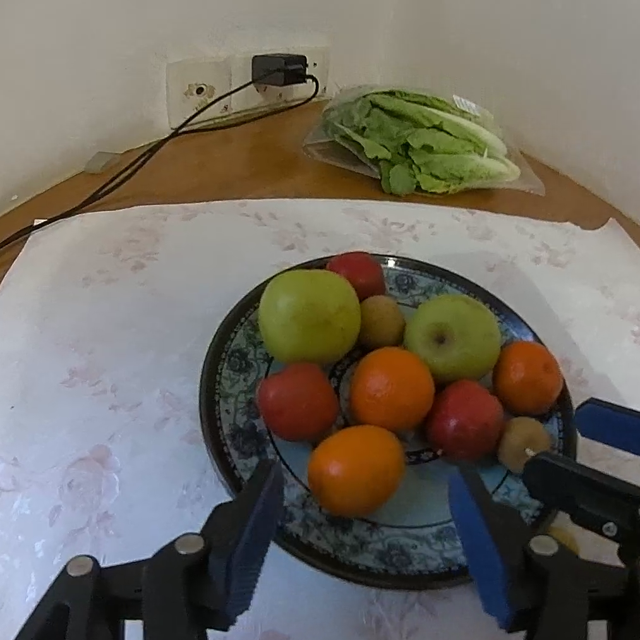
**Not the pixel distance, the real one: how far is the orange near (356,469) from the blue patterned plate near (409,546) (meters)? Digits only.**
0.041

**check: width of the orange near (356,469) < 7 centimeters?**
yes

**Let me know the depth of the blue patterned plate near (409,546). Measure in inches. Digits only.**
5.3

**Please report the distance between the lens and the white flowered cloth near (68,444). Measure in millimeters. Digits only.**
136

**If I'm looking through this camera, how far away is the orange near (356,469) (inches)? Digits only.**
4.9

